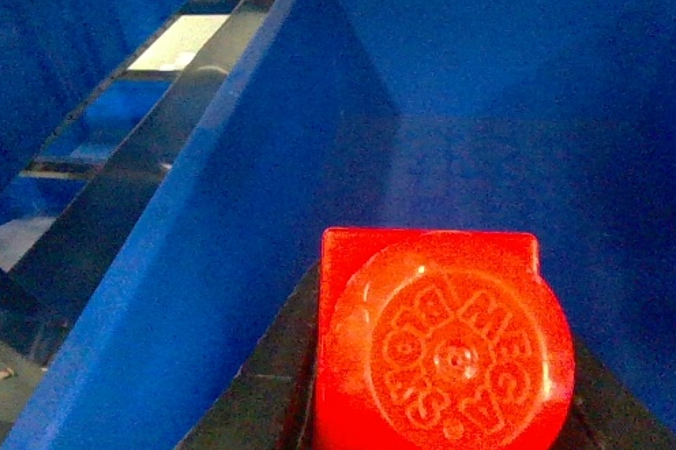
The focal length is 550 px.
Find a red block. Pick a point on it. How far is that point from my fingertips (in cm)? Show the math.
Where the fingertips would meet: at (408, 279), depth ≈ 10.1 cm
Red block: at (440, 345), depth ≈ 6.5 cm
Ahead = object depth − fingertip depth = 6.5 − 10.1 = -3.6 cm
Right of the fingertips ≈ 0.1 cm
Down from the fingertips ≈ 0.0 cm
Distance = √(ahead² + right² + down²) = √((-3.6)² + 0.1² + 0.0²) = 3.6 cm
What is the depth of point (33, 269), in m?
0.410
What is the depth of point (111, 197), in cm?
49.4
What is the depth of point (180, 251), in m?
0.259
